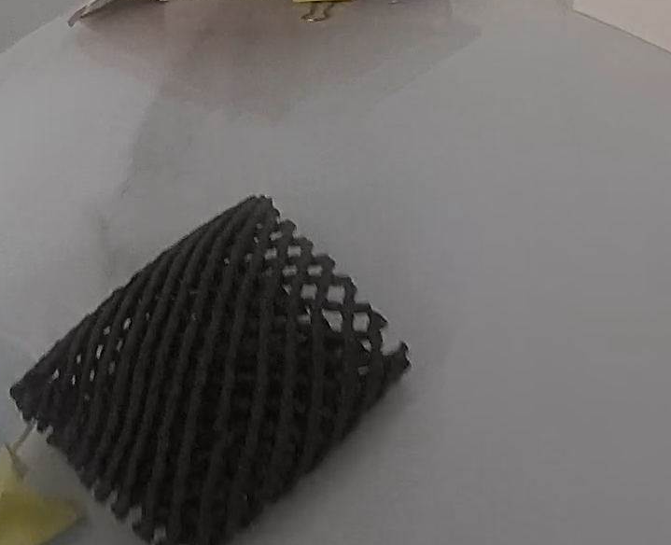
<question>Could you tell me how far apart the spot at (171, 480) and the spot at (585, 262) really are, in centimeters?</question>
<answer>18.7 centimeters</answer>
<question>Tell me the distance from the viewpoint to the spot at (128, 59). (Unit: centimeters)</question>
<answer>41.6 centimeters</answer>
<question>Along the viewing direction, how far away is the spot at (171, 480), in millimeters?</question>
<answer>161 millimeters</answer>
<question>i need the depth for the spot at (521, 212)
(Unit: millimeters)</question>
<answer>255 millimeters</answer>
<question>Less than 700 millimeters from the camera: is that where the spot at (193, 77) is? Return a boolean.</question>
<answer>true</answer>
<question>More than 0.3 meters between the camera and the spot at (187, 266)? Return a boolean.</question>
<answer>false</answer>
